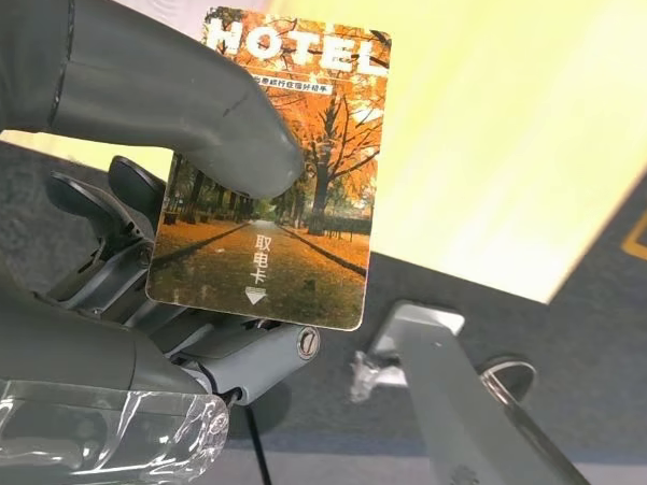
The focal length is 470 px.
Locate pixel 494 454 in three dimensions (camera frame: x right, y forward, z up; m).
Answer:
(0.415, 1.166, -0.518)

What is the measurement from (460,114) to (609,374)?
2397 mm

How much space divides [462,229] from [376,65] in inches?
12.84

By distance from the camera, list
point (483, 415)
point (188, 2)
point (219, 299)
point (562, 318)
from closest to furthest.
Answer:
point (219, 299) → point (188, 2) → point (483, 415) → point (562, 318)

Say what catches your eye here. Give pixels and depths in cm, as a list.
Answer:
- room key card (292, 254): 12.2 cm

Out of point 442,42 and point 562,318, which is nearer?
point 442,42

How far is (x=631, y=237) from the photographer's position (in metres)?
1.859

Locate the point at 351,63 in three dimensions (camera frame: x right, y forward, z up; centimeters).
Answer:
(0.7, 12.7, 4.9)

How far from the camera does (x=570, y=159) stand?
435mm

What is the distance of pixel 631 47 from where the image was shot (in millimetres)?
397

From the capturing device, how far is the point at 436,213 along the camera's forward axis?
1.353ft

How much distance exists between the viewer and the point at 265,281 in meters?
0.121

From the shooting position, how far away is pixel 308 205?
123 mm

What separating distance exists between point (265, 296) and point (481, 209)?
13.63 inches

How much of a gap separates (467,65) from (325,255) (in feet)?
0.926

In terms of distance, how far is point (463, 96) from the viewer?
0.361 meters

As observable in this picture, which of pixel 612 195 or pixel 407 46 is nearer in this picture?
pixel 407 46

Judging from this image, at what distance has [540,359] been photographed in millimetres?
2040
